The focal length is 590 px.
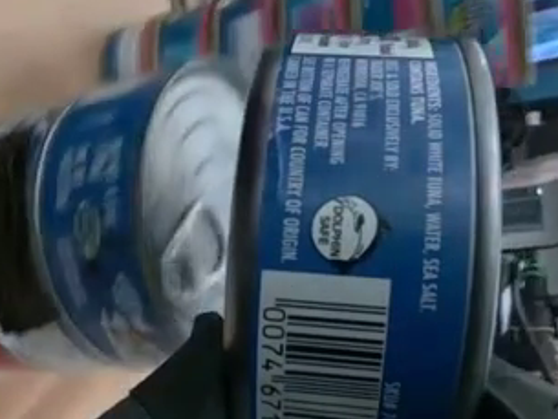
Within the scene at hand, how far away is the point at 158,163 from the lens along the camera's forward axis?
0.444 ft

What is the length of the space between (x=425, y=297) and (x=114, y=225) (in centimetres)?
8.1

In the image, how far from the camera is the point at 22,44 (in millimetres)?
313

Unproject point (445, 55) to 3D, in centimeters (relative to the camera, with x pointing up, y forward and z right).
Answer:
(2.3, 9.0, 2.5)

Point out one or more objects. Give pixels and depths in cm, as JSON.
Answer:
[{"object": "blue-sided tin", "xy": [357, 260], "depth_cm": 7.6}]

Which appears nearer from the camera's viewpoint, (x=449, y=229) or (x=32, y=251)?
(x=449, y=229)

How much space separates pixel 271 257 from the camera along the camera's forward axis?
7.7cm

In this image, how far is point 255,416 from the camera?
3.22 inches

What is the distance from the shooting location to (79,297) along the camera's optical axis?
0.471ft

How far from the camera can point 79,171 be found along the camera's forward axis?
0.455ft

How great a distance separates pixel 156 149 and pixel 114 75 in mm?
248

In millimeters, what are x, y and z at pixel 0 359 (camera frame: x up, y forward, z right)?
(-44, 172, -82)

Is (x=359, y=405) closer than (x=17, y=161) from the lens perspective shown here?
Yes

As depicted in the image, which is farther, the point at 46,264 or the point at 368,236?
the point at 46,264

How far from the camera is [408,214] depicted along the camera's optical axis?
0.076 meters

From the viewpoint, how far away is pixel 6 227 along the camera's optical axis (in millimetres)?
147
